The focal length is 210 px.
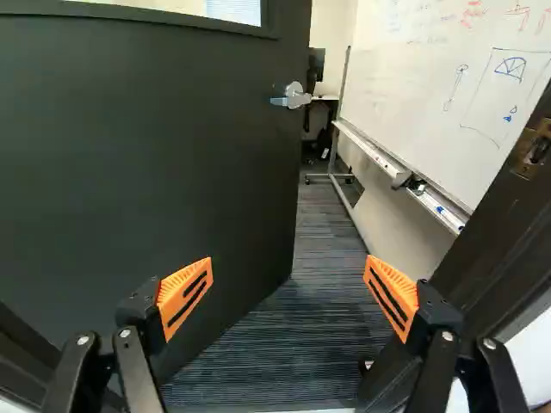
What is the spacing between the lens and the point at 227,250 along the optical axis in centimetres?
80.4

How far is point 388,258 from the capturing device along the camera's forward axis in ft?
4.234

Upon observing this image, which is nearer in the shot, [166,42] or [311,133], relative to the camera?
[166,42]

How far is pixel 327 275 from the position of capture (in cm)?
131.3

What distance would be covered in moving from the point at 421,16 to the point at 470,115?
1.932ft

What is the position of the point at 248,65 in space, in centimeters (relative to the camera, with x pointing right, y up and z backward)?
(-9.5, 41.7, -56.3)

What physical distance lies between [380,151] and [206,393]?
1.497 meters

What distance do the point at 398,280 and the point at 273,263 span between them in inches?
38.50

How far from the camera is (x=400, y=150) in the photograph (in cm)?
103.3

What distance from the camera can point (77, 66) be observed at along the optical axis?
345mm

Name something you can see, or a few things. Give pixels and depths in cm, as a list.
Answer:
- whiteboard (413, 86): 93.2 cm
- lever handle (293, 96): 64.3 cm

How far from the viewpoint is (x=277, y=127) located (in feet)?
2.396

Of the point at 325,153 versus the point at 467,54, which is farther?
the point at 325,153

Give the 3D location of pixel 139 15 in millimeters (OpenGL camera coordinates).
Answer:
(-256, 360, -354)

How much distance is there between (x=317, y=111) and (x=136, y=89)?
3154 mm

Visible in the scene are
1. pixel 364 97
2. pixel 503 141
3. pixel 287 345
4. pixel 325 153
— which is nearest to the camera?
pixel 503 141

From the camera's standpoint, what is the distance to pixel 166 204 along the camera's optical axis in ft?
1.850

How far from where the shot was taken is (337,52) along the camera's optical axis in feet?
9.196
